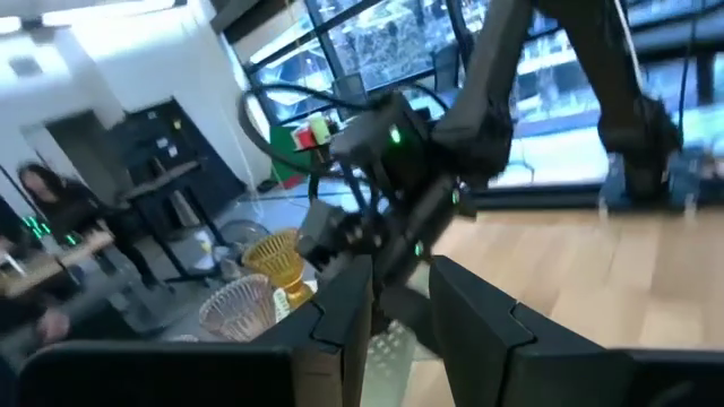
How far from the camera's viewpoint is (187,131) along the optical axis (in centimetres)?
430.7

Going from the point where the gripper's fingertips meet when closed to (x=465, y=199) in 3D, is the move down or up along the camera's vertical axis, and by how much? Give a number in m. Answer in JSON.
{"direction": "up", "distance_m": 0.026}

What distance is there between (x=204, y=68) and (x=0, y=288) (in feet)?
10.532

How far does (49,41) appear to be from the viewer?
3.796m

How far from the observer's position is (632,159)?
555mm

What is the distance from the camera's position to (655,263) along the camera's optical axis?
482 millimetres

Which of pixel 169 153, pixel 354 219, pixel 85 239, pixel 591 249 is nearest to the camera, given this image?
pixel 354 219

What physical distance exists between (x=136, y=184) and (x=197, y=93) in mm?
1444

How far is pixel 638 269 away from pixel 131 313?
3831 mm

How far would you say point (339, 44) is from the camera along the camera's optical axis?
162.18 inches

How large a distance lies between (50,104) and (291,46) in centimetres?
264.2

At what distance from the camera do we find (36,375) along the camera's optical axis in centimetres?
3.6

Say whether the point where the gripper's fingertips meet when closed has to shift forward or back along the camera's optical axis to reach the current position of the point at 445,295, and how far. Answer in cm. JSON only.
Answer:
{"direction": "back", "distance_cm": 2.1}

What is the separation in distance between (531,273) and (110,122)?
4893 mm

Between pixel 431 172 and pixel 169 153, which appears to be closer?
pixel 431 172

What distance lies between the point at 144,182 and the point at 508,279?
419.4cm

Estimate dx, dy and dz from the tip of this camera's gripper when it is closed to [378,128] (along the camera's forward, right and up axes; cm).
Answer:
(17.9, 0.0, 8.1)

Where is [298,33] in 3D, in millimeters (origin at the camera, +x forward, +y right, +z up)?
(4338, -801, 2070)

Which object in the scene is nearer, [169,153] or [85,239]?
[85,239]

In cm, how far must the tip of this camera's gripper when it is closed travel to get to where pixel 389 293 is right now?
16.7

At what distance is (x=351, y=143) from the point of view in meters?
0.291

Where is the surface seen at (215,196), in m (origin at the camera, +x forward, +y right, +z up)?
(4.450, -1.825, 0.135)

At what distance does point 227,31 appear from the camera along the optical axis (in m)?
4.893

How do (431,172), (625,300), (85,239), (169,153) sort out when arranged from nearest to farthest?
(431,172), (625,300), (85,239), (169,153)

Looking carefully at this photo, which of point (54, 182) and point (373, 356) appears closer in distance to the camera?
point (373, 356)

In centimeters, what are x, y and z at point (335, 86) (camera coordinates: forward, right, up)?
(431.3, -35.3, 142.4)

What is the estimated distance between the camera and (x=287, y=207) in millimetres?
4359
